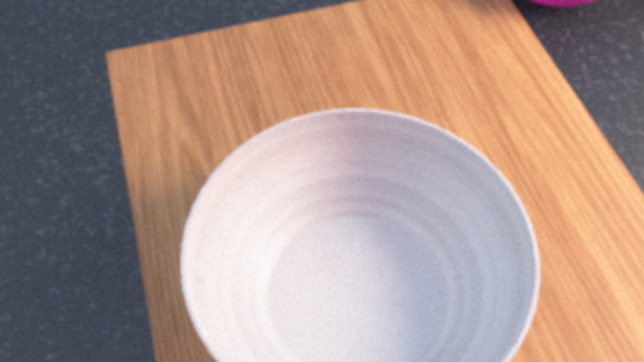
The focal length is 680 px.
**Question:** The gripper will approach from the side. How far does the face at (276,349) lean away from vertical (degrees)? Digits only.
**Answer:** 53

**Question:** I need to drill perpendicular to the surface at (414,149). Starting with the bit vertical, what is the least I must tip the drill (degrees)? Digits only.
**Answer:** 65

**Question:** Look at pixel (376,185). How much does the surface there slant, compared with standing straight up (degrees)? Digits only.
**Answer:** 47

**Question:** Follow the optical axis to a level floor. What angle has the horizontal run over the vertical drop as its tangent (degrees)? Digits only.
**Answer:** 34

